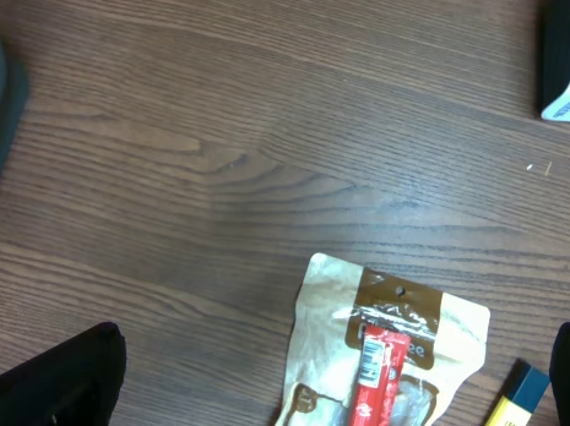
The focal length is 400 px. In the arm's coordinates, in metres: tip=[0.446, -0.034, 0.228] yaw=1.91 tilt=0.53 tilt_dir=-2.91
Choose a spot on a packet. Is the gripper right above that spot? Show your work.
Packet: pixel (353, 298)
Spot straight below the gripper: (311, 267)
Error right in the picture ≈ 0.035 m
Error up in the picture ≈ -0.024 m
Picture right, in the arm's axes = (cos(yaw), sin(yaw)) = (cos(1.91), sin(1.91)) = (-0.333, 0.943)
Picture up, in the arm's axes = (-sin(yaw), cos(yaw)) = (-0.943, -0.333)
Move = error right × picture right + error up × picture up = 0.035 × (-0.333, 0.943) + (-0.024) × (-0.943, -0.333) = (0.011, 0.041) m
Target = tip + move = (0.446, -0.034) + (0.011, 0.041) = (0.457, 0.007) m
Distance to move = √(0.011² + 0.041²) = 0.042 m
Lined up (within 0.02 m)? 0.042 ≥ 0.02, so no
